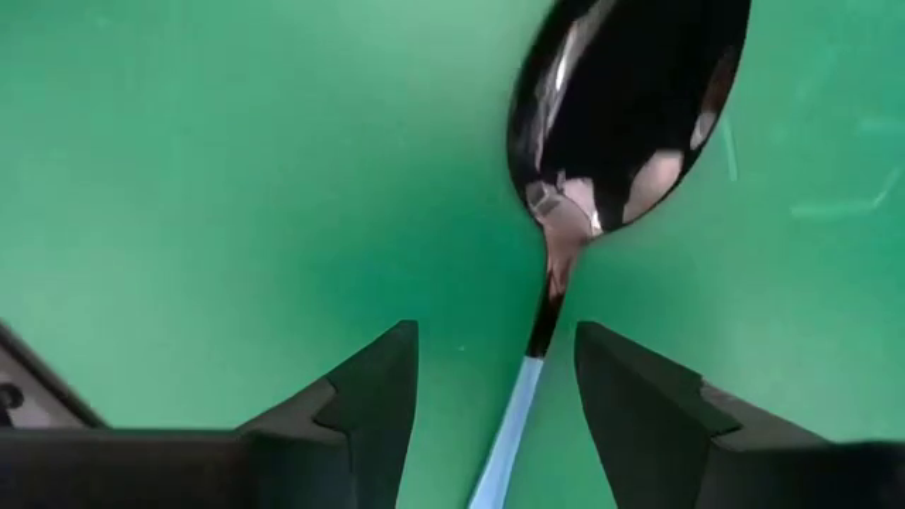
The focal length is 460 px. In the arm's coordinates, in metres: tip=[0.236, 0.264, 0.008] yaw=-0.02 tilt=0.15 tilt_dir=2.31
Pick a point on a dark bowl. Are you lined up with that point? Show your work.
Dark bowl: at (631, 98)
Spot straight below the gripper: (499, 324)
Gap right in the image ~ 0.026 m
Gap up in the image ~ 0.054 m
Image right, in the arm's axes = (cos(yaw), sin(yaw)) = (cos(-0.02), sin(-0.02)) = (1.000, -0.020)
Image up, in the arm's axes = (-sin(yaw), cos(yaw)) = (0.020, 1.000)
Move = gap right * image right + gap up * image up = 0.026 * (1.000, -0.020) + 0.054 * (0.020, 1.000) = (0.027, 0.053) m
Goal = tip + move = (0.236, 0.264) + (0.027, 0.053) = (0.263, 0.317) m
Distance to move = sqrt(0.027**2 + 0.053**2) = 0.059 m
Lined up (within 0.02 m)? 0.059 >= 0.02, so no
